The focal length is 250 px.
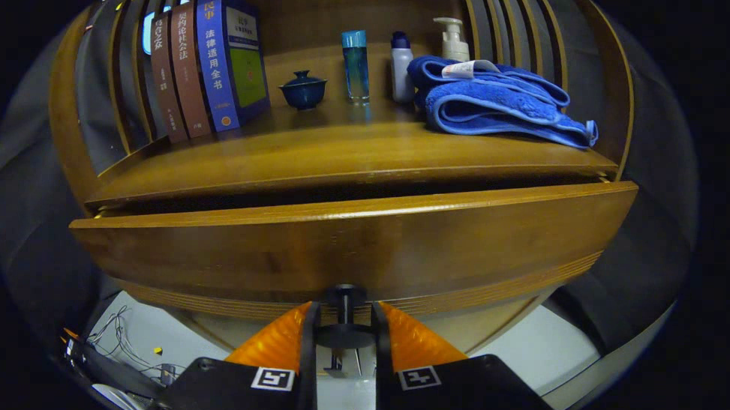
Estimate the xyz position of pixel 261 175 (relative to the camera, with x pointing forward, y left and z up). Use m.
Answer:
(0.135, 0.061, 0.020)

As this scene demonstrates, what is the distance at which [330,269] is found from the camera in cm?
11.6

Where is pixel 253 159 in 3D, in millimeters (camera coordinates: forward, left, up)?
(161, 79, 38)

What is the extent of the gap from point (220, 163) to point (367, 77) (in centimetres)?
27.4

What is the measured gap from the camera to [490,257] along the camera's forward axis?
0.119 m

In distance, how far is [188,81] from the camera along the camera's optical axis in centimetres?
21.9

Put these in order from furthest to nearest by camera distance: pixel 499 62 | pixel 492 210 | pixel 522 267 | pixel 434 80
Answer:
pixel 499 62
pixel 434 80
pixel 522 267
pixel 492 210

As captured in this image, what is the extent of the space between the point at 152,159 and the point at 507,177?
0.352 metres

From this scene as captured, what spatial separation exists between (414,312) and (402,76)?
0.338m

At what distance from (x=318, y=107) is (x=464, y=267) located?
1.082ft

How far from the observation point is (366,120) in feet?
0.785

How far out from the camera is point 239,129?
0.868ft

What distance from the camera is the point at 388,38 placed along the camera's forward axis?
0.347 m

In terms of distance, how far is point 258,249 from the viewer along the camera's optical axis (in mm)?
106

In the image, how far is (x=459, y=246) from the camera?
0.368 feet

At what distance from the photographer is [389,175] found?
0.130 metres

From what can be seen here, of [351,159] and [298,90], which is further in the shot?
[298,90]

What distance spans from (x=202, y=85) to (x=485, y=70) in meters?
0.330

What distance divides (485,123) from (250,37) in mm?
385

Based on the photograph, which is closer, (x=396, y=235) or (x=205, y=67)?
(x=396, y=235)

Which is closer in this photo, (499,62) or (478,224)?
(478,224)

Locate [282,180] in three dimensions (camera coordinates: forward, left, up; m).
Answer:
(0.129, 0.045, 0.016)

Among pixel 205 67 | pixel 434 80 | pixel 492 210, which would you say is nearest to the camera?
pixel 492 210
